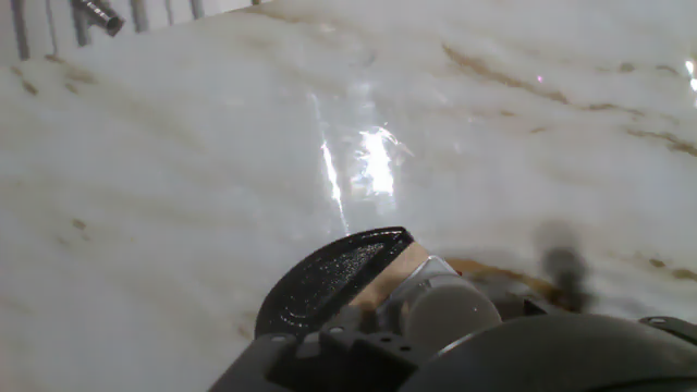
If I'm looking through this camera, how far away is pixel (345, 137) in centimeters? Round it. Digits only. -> 36
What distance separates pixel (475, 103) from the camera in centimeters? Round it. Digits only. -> 36
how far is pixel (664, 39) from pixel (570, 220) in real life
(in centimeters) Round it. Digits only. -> 14
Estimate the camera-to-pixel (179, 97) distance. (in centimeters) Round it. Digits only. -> 37
